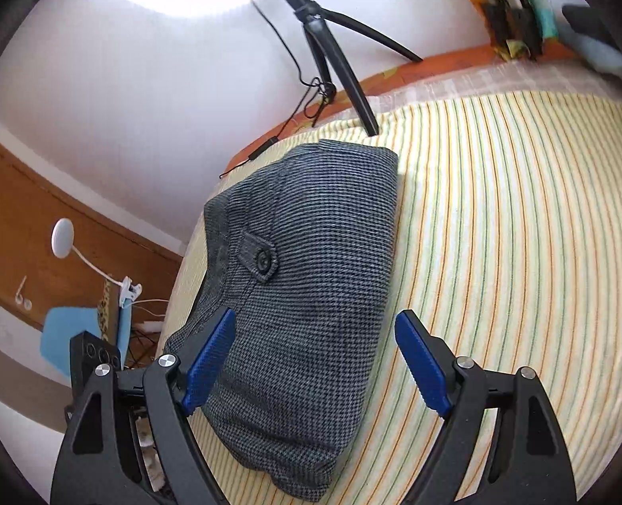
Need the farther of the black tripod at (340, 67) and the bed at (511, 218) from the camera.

the black tripod

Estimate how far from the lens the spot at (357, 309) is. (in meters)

0.132 m

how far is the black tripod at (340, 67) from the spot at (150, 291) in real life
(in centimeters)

147.0 cm

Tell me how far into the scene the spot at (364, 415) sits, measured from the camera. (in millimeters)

123 mm

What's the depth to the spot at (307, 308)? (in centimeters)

14.6 cm

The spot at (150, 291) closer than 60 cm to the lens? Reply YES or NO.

NO

